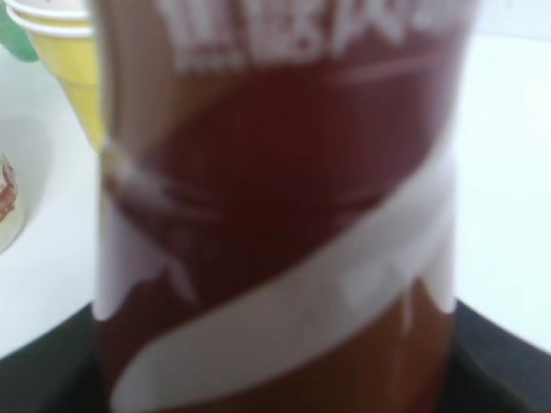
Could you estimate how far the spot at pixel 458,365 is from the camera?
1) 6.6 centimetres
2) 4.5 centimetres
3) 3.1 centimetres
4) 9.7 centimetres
1
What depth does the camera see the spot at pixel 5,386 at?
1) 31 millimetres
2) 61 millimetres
2
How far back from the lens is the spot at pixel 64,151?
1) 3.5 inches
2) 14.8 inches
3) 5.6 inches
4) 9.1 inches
4
